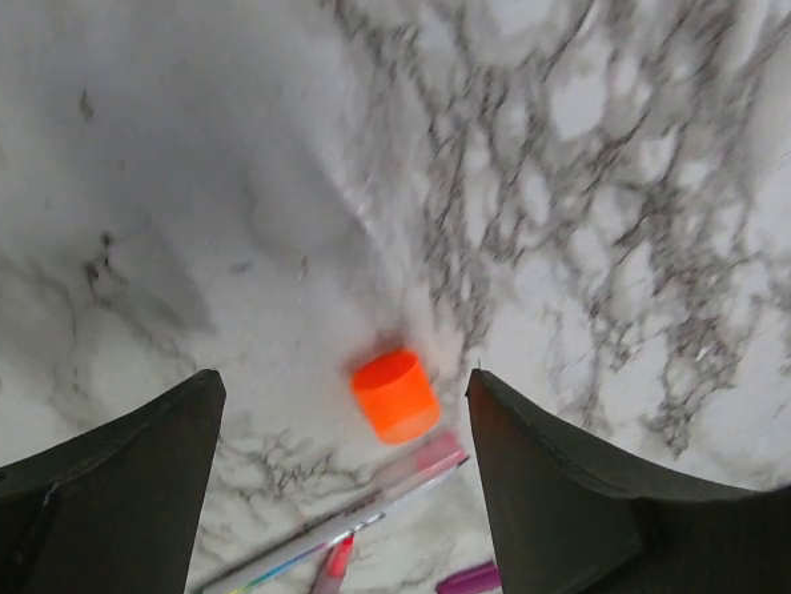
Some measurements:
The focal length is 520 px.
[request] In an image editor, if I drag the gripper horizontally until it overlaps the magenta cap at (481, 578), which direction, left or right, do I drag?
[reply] right
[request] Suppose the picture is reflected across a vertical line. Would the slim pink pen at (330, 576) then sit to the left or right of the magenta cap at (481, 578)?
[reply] right
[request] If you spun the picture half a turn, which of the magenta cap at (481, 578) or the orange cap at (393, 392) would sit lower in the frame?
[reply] the orange cap
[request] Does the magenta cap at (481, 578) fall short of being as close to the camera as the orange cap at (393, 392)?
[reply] yes
